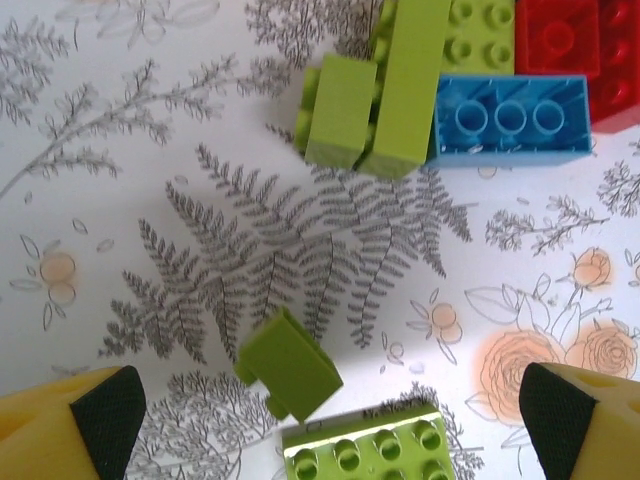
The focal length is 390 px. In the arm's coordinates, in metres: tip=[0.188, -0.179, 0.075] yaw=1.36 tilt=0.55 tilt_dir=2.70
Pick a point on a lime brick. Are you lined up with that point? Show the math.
Lime brick: pixel (481, 32)
Spot straight below the gripper: (316, 354)
Error right in the picture ≈ 0.068 m
Error up in the picture ≈ 0.120 m
Picture right, in the arm's axes = (cos(yaw), sin(yaw)) = (cos(1.36), sin(1.36)) = (0.209, 0.978)
Picture up, in the arm's axes = (-sin(yaw), cos(yaw)) = (-0.978, 0.209)
Move = error right × picture right + error up × picture up = 0.068 × (0.209, 0.978) + 0.120 × (-0.978, 0.209) = (-0.103, 0.092) m
New position = tip + move = (0.188, -0.179) + (-0.103, 0.092) = (0.085, -0.087) m
Length of the move = √((-0.103)² + 0.092²) = 0.138 m
Lined up (within 0.02 m)? 0.138 ≥ 0.02, so no
